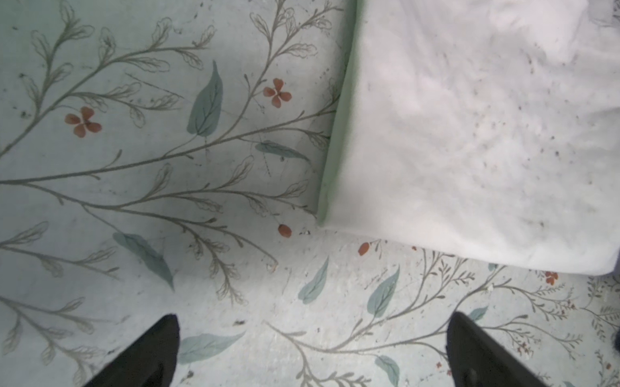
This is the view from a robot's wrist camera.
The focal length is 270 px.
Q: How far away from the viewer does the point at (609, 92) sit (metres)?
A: Somewhere near 0.209 m.
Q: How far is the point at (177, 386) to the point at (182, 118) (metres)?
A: Around 0.119 m, point to point.
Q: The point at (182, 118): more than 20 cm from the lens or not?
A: no
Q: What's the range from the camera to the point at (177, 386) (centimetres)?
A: It's 13.4 cm away.
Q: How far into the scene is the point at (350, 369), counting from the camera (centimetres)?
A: The camera is 16.3 cm from the point at (350, 369).
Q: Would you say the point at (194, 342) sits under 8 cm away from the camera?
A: no
